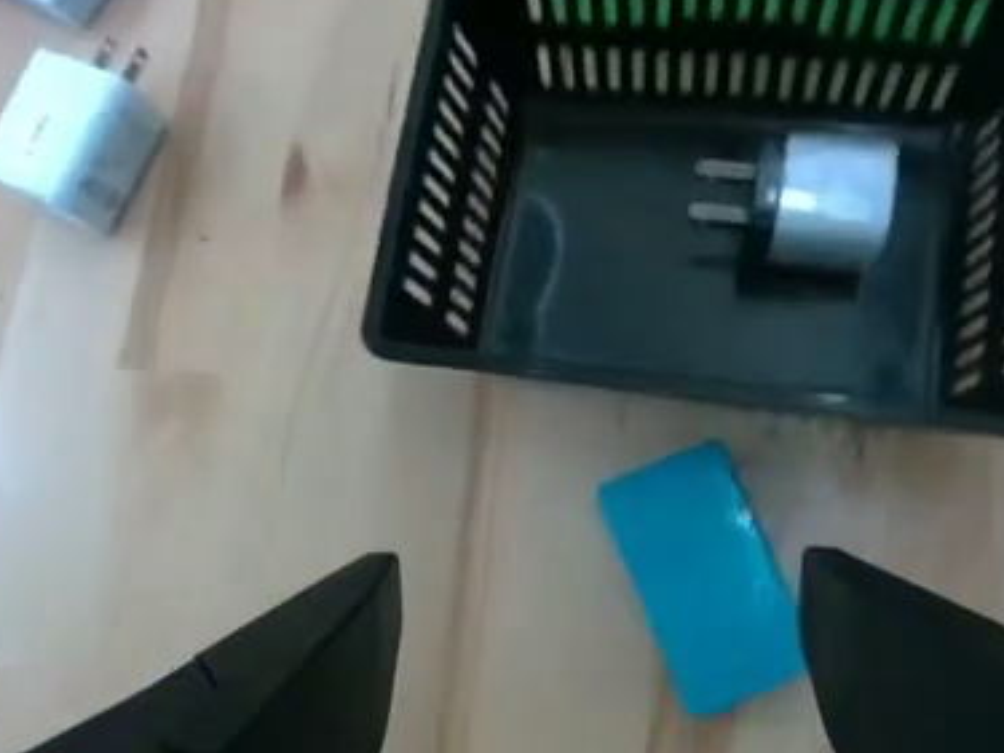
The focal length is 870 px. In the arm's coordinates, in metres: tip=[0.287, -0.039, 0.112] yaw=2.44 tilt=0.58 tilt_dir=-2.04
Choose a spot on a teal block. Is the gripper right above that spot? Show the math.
Teal block: at (702, 577)
Spot straight below the gripper: (634, 602)
Error right in the picture ≈ 0.017 m
Error up in the picture ≈ 0.006 m
Picture right, in the arm's axes = (cos(yaw), sin(yaw)) = (cos(2.44), sin(2.44)) = (-0.764, 0.645)
Picture up, in the arm's axes = (-sin(yaw), cos(yaw)) = (-0.645, -0.764)
Move = error right × picture right + error up × picture up = 0.017 × (-0.764, 0.645) + 0.006 × (-0.645, -0.764) = (-0.017, 0.006) m
New position = tip + move = (0.287, -0.039) + (-0.017, 0.006) = (0.270, -0.033) m
Distance to move = √((-0.017)² + 0.006²) = 0.018 m
Lined up (within 0.02 m)? 0.018 < 0.02, so yes
